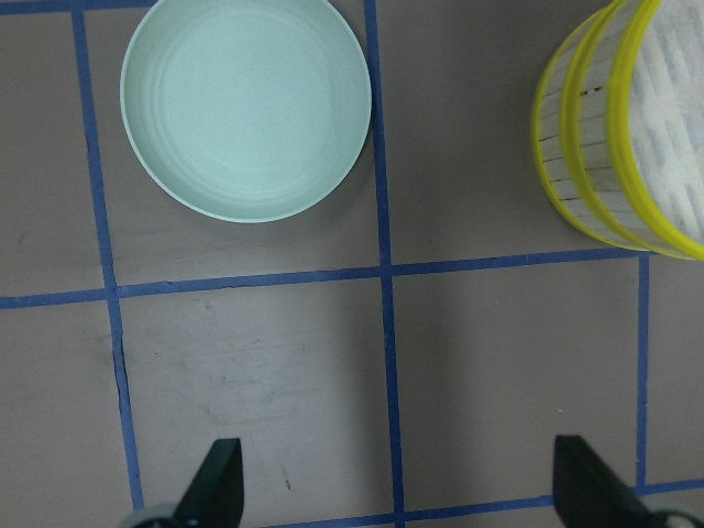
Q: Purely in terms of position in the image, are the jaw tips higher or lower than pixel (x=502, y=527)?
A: The jaw tips are higher in the image.
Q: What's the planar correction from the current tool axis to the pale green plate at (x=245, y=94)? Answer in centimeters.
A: Go 10.5 centimeters to the left and 17.3 centimeters up.
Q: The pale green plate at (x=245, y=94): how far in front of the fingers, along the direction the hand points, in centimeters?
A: Something like 28.8 centimeters.
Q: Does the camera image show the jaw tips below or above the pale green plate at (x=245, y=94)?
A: In the camera image, the jaw tips are below the pale green plate at (x=245, y=94).
